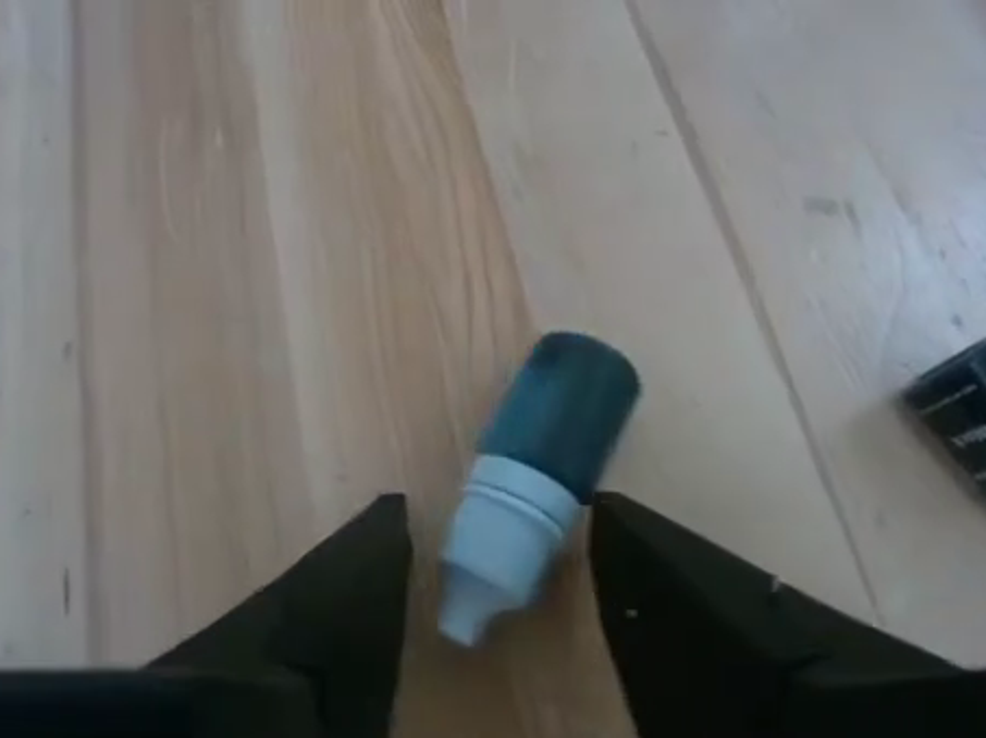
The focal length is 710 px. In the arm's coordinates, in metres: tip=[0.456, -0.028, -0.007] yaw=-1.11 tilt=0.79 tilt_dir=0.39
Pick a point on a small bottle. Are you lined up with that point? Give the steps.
Small bottle: at (530, 484)
Where the gripper would land, going straight down: (507, 521)
Error right in the image ≈ 0.000 m
Error up in the image ≈ 0.001 m
Image right, in the arm's axes = (cos(yaw), sin(yaw)) = (cos(-1.11), sin(-1.11)) = (0.445, -0.896)
Image up, in the arm's axes = (-sin(yaw), cos(yaw)) = (0.896, 0.445)
Move = error right × image right + error up × image up = 0.000 × (0.445, -0.896) + 0.001 × (0.896, 0.445) = (0.001, 0.000) m
Goal = tip + move = (0.456, -0.028) + (0.001, 0.000) = (0.457, -0.028) m
Length of the move = √(0.001² + 0.000²) = 0.001 m
Lined up (within 0.02 m)? 0.001 < 0.02, so yes
